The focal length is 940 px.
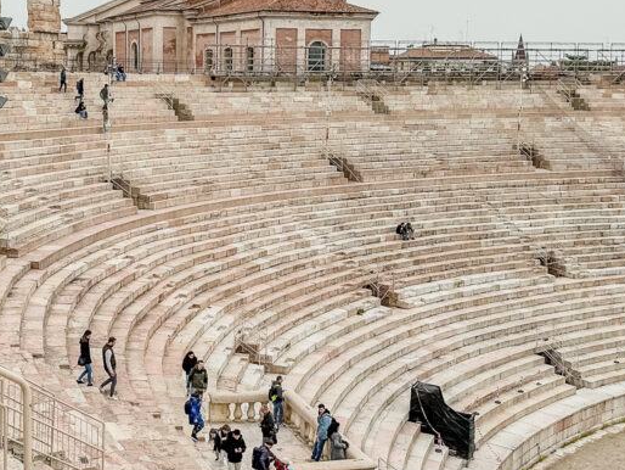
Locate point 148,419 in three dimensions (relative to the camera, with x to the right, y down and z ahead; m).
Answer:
(-2.24, 2.52, 12.74)

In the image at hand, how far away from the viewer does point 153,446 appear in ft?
38.0

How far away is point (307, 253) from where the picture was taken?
23403mm

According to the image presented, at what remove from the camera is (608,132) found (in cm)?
3567

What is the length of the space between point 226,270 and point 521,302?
8188 mm

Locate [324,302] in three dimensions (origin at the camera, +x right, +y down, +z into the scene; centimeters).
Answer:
(25, 154, 2163)

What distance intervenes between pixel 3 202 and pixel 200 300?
4.66 metres

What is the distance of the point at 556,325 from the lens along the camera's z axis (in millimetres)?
24211

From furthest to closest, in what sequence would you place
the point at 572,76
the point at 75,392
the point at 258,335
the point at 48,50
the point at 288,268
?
the point at 572,76 > the point at 48,50 > the point at 288,268 > the point at 258,335 > the point at 75,392

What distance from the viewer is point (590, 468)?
19.7 meters

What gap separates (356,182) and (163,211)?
800 centimetres

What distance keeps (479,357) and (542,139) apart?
14426mm

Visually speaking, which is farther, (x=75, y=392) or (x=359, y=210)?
(x=359, y=210)

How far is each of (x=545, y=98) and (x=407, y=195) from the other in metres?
12.3

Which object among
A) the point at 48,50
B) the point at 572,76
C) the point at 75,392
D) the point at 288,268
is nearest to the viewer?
the point at 75,392

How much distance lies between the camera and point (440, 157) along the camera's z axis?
104ft

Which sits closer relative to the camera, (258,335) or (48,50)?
(258,335)

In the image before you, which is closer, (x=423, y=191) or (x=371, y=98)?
(x=423, y=191)

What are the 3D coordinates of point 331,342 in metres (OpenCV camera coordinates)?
(0.39, 2.29, 20.19)

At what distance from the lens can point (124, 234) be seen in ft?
67.8

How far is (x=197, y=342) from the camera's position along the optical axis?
17351mm

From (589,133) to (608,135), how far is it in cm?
71

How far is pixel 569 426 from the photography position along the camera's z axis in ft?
68.9
